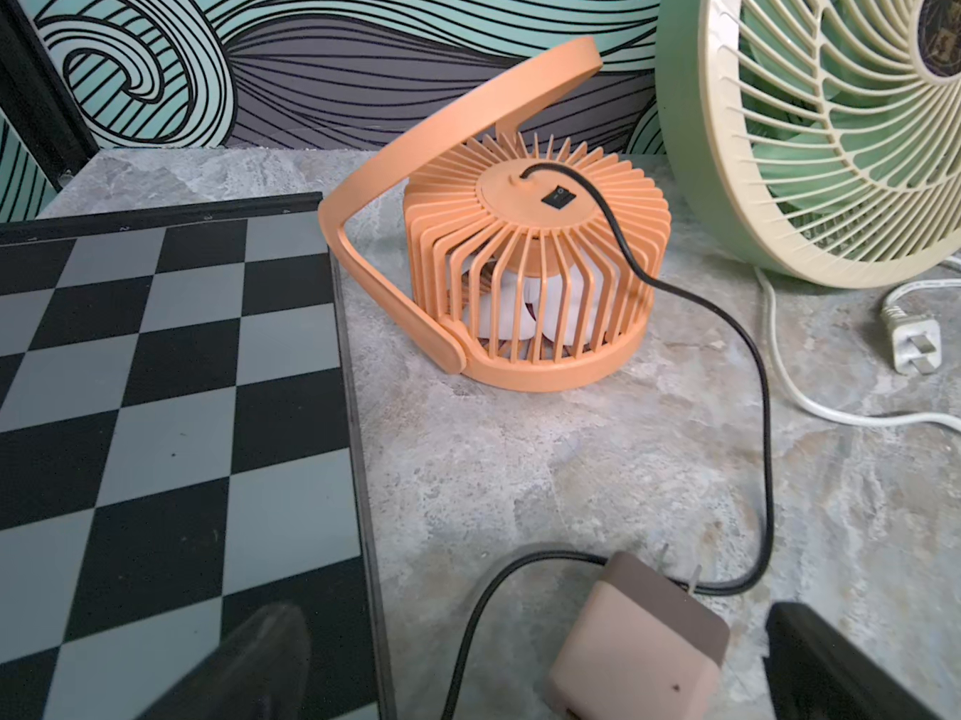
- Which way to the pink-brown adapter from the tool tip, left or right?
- right
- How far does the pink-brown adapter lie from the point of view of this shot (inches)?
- 5 in
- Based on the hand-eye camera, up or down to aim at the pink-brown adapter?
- down
